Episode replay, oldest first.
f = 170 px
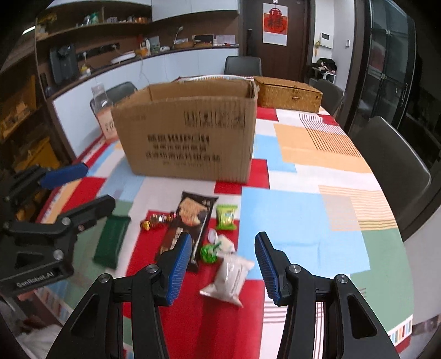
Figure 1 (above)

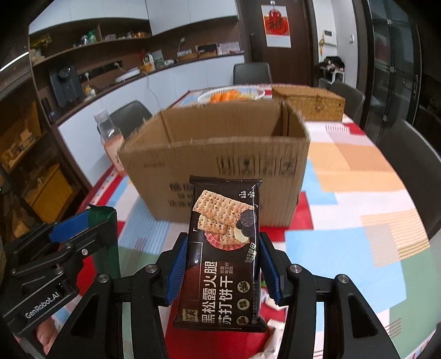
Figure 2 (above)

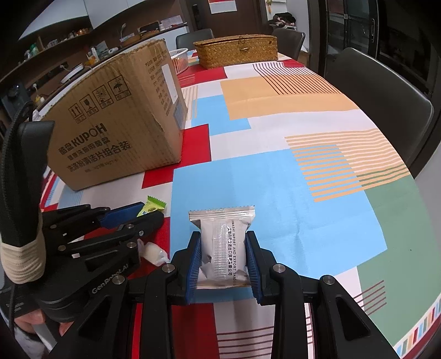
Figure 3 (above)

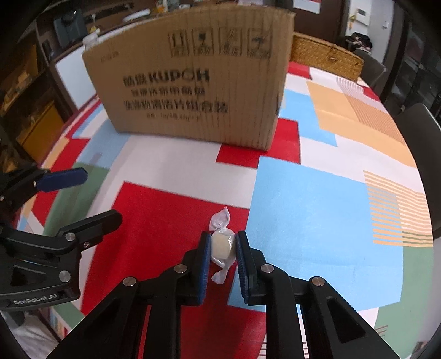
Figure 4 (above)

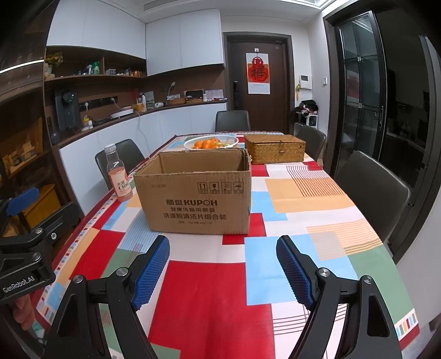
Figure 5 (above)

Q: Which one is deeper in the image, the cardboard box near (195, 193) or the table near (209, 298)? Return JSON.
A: {"estimate": "cardboard box"}
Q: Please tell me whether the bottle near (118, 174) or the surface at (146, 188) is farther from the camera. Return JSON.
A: {"estimate": "bottle near (118, 174)"}
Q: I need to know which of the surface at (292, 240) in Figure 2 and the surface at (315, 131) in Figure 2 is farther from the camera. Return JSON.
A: {"estimate": "surface at (315, 131) in Figure 2"}
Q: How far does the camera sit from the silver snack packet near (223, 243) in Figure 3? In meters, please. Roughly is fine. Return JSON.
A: {"estimate_m": 0.10}
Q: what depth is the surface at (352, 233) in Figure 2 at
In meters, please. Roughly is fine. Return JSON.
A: {"estimate_m": 0.21}
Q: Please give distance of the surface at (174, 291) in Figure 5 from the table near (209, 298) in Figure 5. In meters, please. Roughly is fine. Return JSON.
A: {"estimate_m": 0.06}
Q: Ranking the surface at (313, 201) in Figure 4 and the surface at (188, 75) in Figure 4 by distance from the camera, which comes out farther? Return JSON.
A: {"estimate": "surface at (313, 201) in Figure 4"}
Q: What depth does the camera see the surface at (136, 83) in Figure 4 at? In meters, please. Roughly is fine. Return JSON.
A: {"estimate_m": 0.14}
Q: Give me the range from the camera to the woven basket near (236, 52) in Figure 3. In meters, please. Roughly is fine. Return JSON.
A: {"estimate_m": 0.39}
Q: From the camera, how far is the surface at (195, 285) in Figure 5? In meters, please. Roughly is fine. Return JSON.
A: {"estimate_m": 0.26}
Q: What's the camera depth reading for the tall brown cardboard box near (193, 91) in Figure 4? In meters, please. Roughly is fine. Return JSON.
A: {"estimate_m": 0.14}
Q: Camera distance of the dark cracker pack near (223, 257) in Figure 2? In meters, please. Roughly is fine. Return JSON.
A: {"estimate_m": 0.10}
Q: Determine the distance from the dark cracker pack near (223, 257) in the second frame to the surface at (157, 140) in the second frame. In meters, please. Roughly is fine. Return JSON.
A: {"estimate_m": 0.25}
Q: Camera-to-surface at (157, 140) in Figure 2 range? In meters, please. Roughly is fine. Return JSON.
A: {"estimate_m": 0.28}
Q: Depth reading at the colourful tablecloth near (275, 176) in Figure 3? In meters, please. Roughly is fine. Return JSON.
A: {"estimate_m": 0.18}
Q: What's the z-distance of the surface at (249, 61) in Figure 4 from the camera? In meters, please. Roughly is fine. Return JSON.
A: {"estimate_m": 0.10}
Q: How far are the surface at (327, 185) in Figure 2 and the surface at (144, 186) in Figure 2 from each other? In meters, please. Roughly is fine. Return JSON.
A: {"estimate_m": 0.33}
